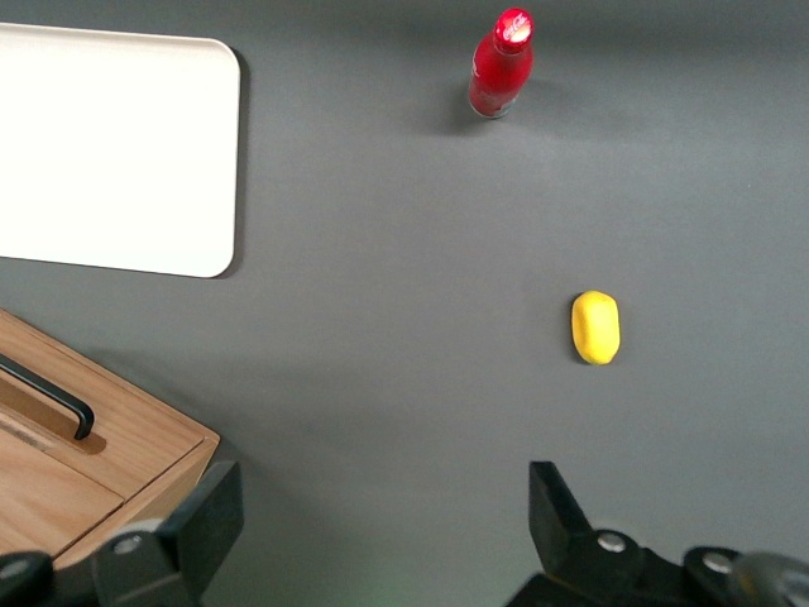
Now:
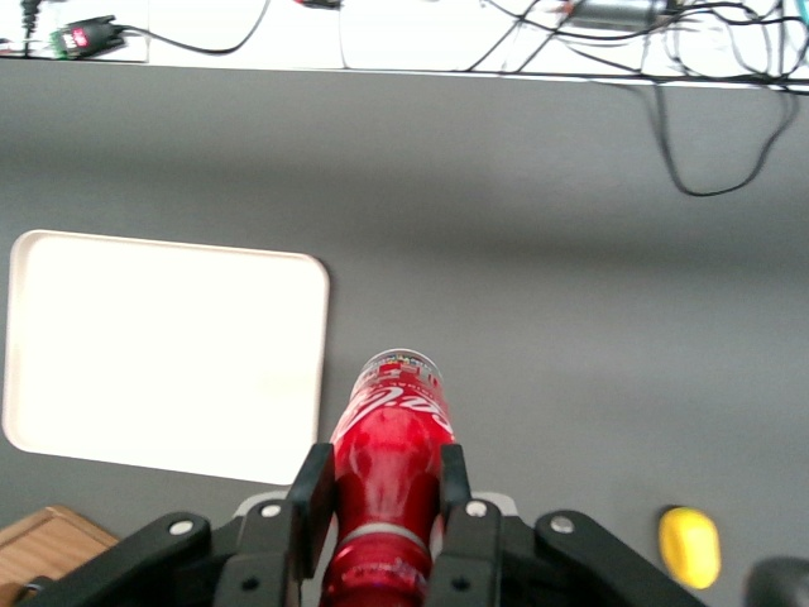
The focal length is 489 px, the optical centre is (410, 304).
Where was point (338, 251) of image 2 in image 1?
[249, 37]
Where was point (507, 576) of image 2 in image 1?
on the gripper
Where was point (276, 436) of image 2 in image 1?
[197, 231]
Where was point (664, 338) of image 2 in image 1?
[577, 121]
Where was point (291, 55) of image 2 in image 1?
out of view
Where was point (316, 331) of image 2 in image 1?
[231, 122]
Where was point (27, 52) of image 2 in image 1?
out of view
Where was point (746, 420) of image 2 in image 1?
[658, 206]
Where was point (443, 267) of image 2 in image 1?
[354, 51]
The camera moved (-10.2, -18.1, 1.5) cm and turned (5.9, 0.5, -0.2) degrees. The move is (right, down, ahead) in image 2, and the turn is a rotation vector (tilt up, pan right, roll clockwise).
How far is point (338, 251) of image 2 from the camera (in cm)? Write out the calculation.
In image 1: (249, 37)
Lens distortion: small
With the camera's turn undone = (249, 37) rotated by (-5.9, -0.5, 0.2) degrees = (253, 98)
Shift in y = 98 - 251 = -153 px
Pixels from centre = 98 - 304 = -206 px
Depth = (focal length * move down - pixels from centre * move ahead) / shift = (489 * (-18.1) - (-206) * 1.5) / (-153) = (-8850.9 - (-309)) / (-153) = -8541.9 / (-153) = 55.8 cm
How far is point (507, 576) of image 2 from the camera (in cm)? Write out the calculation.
In image 1: it moves with the camera, so can't triangulate
Depth ≈ 7.8 cm
